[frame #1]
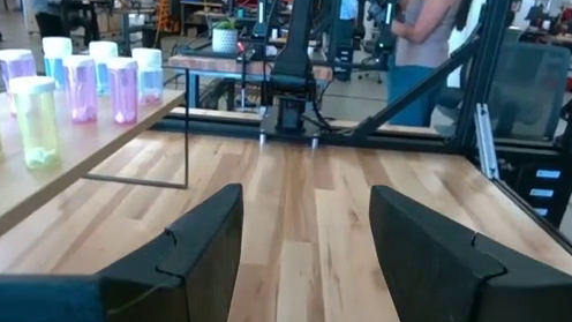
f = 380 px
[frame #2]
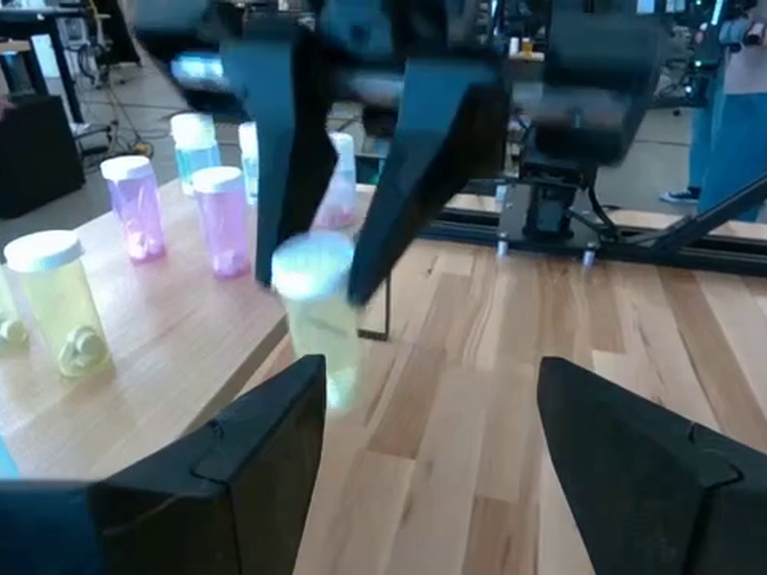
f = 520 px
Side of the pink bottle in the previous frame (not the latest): left.
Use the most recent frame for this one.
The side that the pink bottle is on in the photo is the left.
